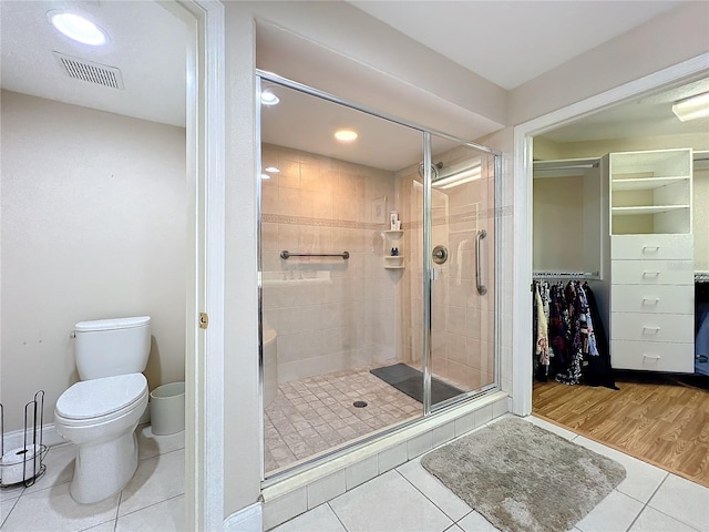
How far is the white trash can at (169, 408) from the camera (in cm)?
190.0
